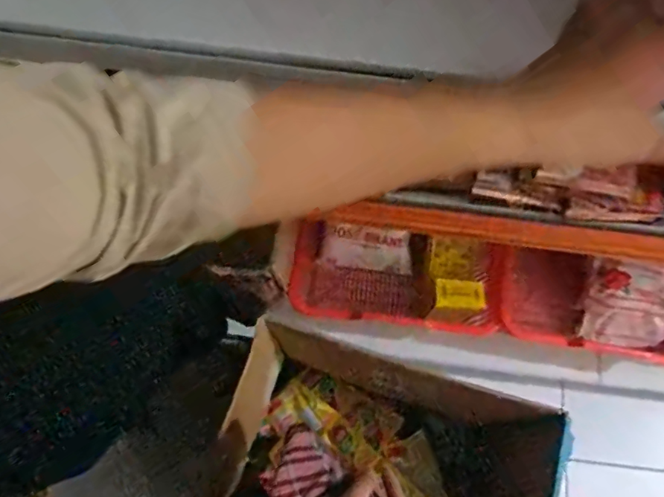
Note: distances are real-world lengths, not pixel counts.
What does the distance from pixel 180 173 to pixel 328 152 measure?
0.081 meters

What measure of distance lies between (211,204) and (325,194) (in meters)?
0.065

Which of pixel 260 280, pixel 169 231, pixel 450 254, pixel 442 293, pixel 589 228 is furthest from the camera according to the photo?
pixel 450 254

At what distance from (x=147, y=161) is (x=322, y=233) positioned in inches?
21.46

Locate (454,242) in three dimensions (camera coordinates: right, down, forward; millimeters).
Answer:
(189, -9, 764)

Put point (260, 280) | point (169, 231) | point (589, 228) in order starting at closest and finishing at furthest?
point (169, 231), point (589, 228), point (260, 280)

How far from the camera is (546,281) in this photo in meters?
0.755

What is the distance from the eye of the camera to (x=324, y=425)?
70.8 centimetres

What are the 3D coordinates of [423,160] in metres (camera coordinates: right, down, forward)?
(0.053, -0.051, 0.283)

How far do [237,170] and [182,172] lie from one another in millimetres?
29

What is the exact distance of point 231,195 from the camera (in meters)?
0.271

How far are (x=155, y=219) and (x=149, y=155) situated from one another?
1.39 inches

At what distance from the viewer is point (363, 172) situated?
0.936 ft

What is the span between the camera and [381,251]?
0.803m

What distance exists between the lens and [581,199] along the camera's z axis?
1.538 ft

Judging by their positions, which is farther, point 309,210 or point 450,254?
point 450,254

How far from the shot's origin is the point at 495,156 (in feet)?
0.905

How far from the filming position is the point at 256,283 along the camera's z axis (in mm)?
626

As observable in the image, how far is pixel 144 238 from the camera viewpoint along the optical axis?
0.268 meters

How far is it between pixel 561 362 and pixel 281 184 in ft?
2.205

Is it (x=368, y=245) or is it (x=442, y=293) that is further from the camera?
(x=368, y=245)

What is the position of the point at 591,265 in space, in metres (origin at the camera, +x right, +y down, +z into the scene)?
(0.381, 0.025, 0.727)

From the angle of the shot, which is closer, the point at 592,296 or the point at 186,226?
the point at 186,226
